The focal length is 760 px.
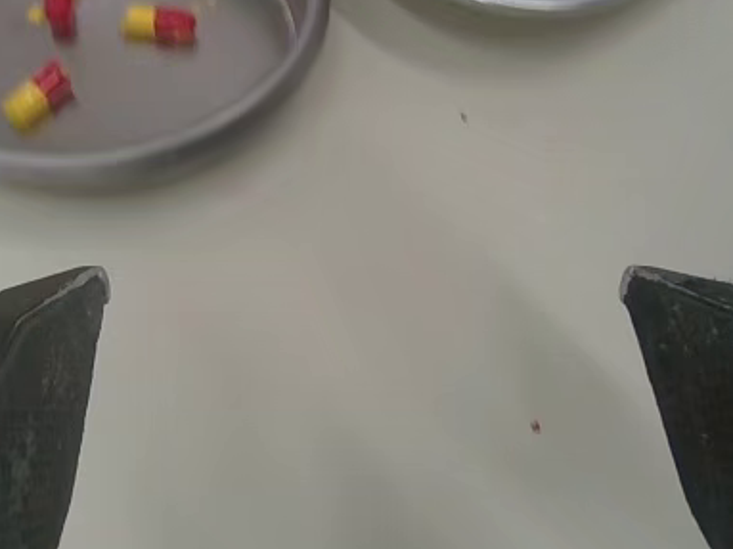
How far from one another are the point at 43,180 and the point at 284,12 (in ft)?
0.27

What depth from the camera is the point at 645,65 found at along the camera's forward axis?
21.5cm

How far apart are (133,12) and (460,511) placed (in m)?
0.15

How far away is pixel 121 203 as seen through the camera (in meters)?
0.18

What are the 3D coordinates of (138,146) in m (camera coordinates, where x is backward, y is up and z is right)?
(-0.157, 0.027, -0.048)

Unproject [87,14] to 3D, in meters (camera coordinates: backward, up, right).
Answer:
(-0.195, 0.070, -0.076)

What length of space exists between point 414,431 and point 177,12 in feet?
0.40

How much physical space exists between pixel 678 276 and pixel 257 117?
0.328 feet

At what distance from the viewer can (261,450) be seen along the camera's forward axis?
0.517 feet

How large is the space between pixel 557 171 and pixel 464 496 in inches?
3.39

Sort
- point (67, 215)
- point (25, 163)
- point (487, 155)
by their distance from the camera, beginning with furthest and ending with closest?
point (487, 155) → point (67, 215) → point (25, 163)

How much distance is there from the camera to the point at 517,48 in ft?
0.69

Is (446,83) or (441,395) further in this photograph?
(446,83)

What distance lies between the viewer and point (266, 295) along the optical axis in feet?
0.57

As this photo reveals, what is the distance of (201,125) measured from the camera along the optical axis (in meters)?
0.16

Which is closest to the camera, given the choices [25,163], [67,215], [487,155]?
[25,163]

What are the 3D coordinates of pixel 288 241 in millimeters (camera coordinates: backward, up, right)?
(-179, 8, -19)

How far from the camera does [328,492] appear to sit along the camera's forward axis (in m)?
0.16

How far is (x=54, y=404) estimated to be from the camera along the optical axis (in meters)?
0.08

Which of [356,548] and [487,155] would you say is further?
[487,155]

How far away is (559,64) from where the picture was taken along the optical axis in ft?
0.69

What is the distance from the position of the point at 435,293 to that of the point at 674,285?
86 millimetres

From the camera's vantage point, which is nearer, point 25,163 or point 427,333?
point 25,163
